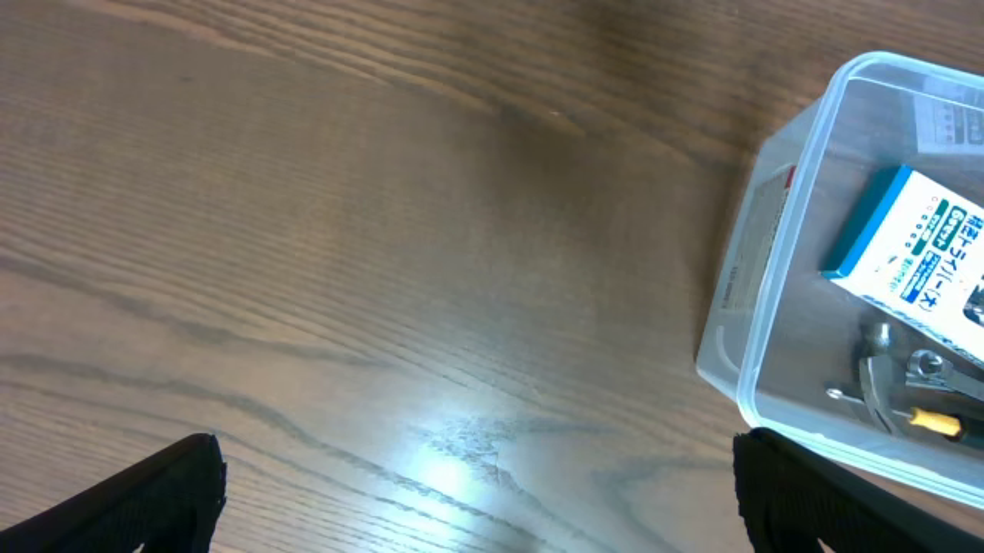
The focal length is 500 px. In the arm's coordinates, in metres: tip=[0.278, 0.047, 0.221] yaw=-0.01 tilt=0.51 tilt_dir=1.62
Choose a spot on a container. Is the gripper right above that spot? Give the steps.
Container: at (897, 115)
Where the gripper would land: (505, 349)
Error right in the image ≈ 0.215 m
Error up in the image ≈ 0.135 m
Image right, in the arm's axes = (cos(yaw), sin(yaw)) = (cos(-0.01), sin(-0.01)) = (1.000, -0.010)
Image up, in the arm's axes = (-sin(yaw), cos(yaw)) = (0.010, 1.000)
Move = error right * image right + error up * image up = 0.215 * (1.000, -0.010) + 0.135 * (0.010, 1.000) = (0.216, 0.133) m
Goal = tip + move = (0.278, 0.047) + (0.216, 0.133) = (0.494, 0.180) m
Length of the move = sqrt(0.216^2 + 0.133^2) = 0.254 m
Lined up (within 0.02 m)? 0.254 >= 0.02, so no
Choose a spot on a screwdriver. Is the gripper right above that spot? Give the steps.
Screwdriver: at (955, 432)
Where the gripper would land: (505, 349)
Error right in the image ≈ 0.280 m
Error up in the image ≈ -0.047 m
Image right, in the arm's axes = (cos(yaw), sin(yaw)) = (cos(-0.01), sin(-0.01)) = (1.000, -0.010)
Image up, in the arm's axes = (-sin(yaw), cos(yaw)) = (0.010, 1.000)
Move = error right * image right + error up * image up = 0.280 * (1.000, -0.010) + (-0.047) * (0.010, 1.000) = (0.280, -0.050) m
Goal = tip + move = (0.278, 0.047) + (0.280, -0.050) = (0.558, -0.003) m
Length of the move = sqrt(0.280^2 + (-0.050)^2) = 0.284 m
Lined up (within 0.02 m)? 0.284 >= 0.02, so no
